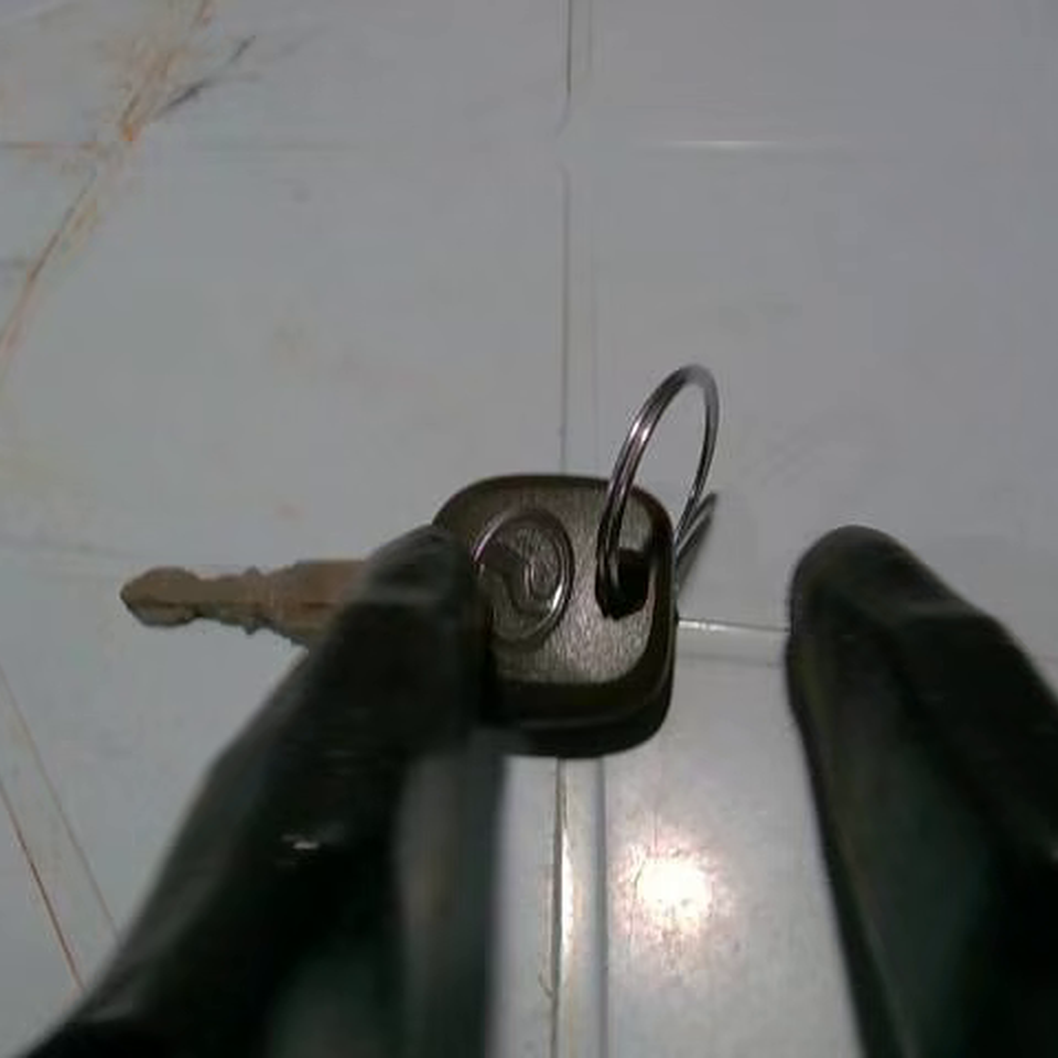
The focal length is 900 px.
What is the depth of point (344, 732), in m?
0.07
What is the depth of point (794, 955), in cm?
9.3
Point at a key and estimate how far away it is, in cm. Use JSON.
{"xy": [583, 662], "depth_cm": 10.5}
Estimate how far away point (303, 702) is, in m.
0.07
